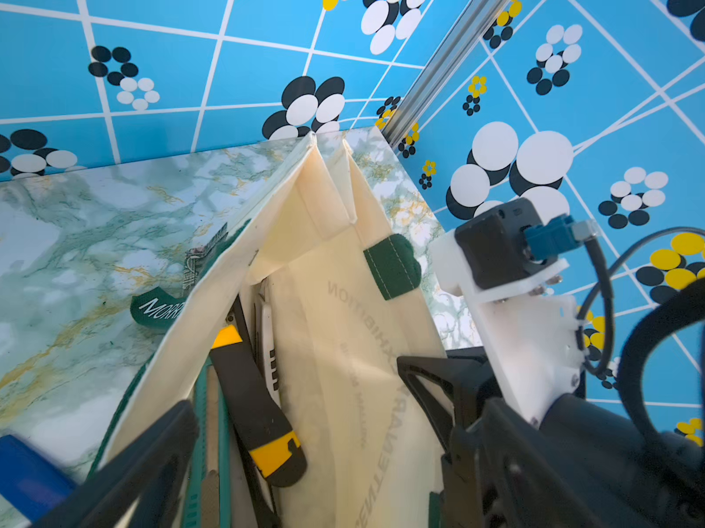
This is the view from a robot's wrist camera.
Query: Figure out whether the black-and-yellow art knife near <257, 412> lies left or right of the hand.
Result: left
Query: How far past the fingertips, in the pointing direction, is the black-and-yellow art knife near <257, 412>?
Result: 11.8 cm
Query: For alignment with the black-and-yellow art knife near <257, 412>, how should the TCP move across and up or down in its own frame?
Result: left 7.1 cm / down 16.4 cm
